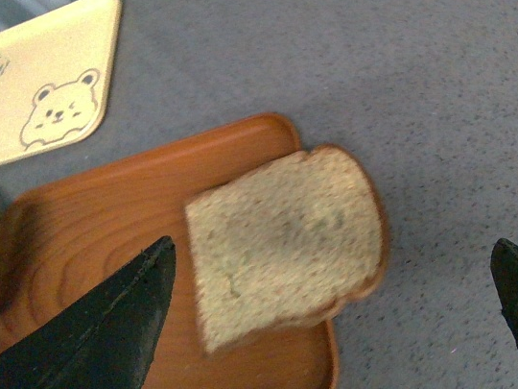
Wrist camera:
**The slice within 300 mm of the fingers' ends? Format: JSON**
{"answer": true}

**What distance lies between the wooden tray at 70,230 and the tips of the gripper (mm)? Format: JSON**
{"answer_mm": 333}

